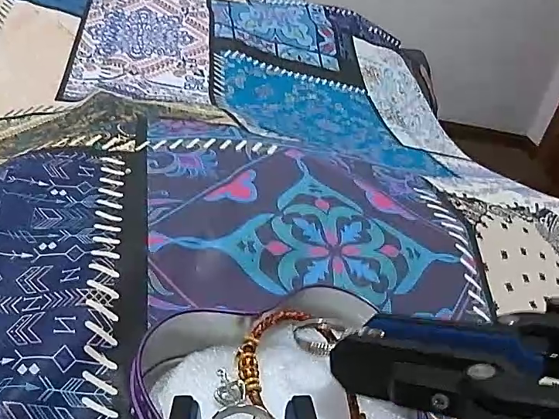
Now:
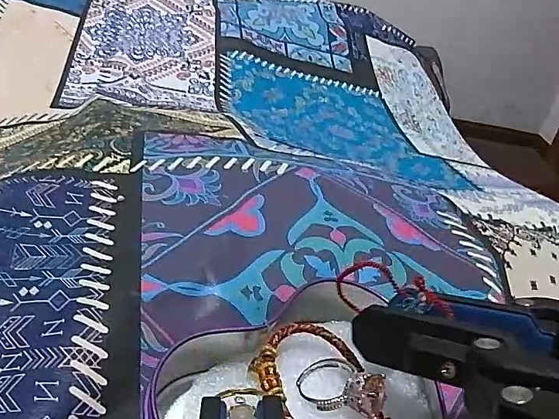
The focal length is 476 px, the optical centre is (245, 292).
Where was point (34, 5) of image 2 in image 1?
[37, 6]
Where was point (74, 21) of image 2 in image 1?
[76, 21]
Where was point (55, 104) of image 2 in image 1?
[59, 98]
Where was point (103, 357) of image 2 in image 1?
[115, 297]
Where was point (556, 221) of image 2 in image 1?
[530, 203]
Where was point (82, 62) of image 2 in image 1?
[83, 59]
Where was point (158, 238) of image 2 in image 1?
[163, 203]
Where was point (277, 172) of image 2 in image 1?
[268, 152]
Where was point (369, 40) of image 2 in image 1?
[356, 41]
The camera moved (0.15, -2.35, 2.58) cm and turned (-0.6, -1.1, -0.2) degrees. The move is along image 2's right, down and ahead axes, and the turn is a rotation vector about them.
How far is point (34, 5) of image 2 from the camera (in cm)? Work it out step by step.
In image 1: (37, 6)
Lens distortion: too large to triangulate
Estimated depth ≈ 46.0 cm
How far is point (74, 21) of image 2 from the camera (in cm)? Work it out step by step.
In image 1: (76, 21)
Lens distortion: too large to triangulate
Estimated depth ≈ 48.4 cm
